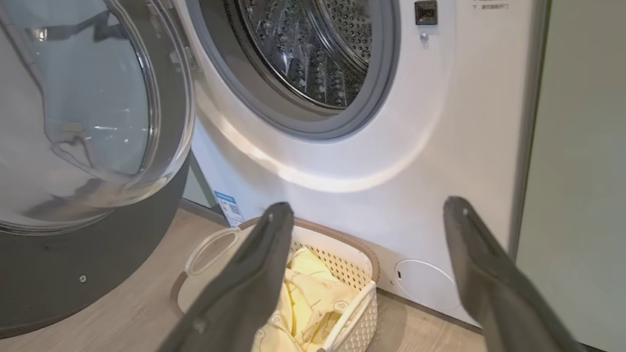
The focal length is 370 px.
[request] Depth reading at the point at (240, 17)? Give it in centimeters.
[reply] 56.5 centimeters
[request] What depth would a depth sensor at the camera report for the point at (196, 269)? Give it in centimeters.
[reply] 63.1 centimeters
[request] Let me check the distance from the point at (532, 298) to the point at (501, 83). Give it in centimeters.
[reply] 29.2 centimeters
